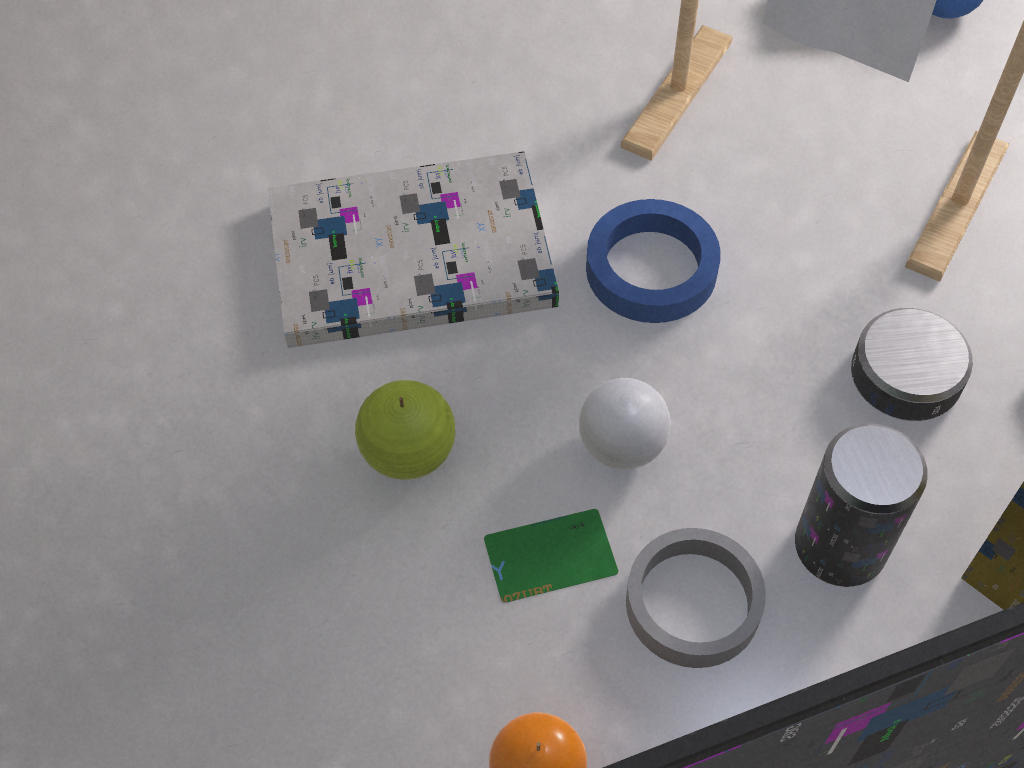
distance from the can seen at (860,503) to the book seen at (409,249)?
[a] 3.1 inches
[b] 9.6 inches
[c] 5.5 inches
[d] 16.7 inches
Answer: d
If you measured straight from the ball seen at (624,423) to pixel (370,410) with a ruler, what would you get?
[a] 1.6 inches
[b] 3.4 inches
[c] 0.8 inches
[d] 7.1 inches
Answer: d
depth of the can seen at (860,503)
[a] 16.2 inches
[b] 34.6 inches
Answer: b
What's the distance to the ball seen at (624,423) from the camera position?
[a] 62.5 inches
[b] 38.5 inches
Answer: b
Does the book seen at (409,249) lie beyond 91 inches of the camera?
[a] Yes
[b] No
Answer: b
